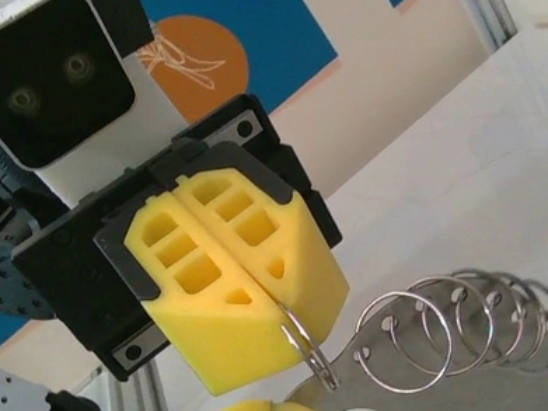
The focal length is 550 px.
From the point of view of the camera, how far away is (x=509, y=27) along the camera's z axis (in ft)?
2.794

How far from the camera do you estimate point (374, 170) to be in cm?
76.3

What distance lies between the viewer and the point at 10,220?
29.1 cm

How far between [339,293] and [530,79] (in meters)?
0.658

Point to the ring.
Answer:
(307, 347)

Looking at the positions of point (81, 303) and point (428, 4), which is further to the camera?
point (428, 4)

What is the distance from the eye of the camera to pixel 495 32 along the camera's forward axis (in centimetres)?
85.9

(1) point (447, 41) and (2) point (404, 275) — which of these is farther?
(1) point (447, 41)

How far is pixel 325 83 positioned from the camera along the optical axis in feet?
2.651

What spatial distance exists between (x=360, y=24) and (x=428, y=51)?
0.399 feet

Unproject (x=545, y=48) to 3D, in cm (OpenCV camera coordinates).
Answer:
(35.7, -20.6, 73.3)

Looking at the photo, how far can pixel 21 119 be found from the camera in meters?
0.154

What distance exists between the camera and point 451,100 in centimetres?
78.0

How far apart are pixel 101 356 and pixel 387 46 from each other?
73.2 cm

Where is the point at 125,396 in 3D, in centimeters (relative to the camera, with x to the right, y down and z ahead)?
(-19.3, 24.8, 70.1)

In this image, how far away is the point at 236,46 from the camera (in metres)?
0.753

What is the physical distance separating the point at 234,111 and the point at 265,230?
70 mm

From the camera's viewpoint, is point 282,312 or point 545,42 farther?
point 545,42
